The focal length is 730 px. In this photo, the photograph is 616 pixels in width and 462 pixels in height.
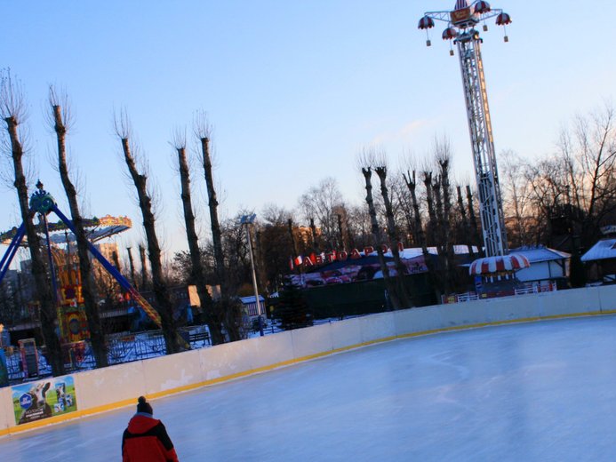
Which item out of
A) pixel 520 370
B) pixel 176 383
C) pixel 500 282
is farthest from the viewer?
pixel 500 282

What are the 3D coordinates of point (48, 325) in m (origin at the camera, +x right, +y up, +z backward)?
(-7.33, -2.67, -20.73)

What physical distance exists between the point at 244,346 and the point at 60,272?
46.7ft

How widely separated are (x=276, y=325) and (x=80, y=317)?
11.9 meters

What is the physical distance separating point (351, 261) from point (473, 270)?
1532cm

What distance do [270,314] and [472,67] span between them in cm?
1836

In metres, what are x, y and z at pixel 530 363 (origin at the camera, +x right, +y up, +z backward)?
(4.81, -2.88, -15.85)

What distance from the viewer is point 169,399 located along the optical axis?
1723 cm

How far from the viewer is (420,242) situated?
1528 inches

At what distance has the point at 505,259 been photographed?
3070cm

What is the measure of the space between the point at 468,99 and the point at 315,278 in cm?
1697

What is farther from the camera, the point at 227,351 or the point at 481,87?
the point at 481,87

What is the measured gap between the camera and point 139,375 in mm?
17314

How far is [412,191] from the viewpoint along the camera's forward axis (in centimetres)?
4204

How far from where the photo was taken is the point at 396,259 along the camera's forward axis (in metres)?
36.5

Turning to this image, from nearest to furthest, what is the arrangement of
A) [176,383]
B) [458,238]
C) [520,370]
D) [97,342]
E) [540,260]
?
[520,370], [176,383], [97,342], [540,260], [458,238]

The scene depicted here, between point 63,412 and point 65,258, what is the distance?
19437 mm

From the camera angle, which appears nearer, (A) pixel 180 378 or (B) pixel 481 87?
(A) pixel 180 378

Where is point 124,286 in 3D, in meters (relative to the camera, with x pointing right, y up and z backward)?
(-7.30, -2.20, -29.13)

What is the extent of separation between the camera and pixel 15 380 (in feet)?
79.2

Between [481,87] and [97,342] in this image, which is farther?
[481,87]

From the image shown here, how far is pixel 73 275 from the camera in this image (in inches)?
1206

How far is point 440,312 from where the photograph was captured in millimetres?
26121
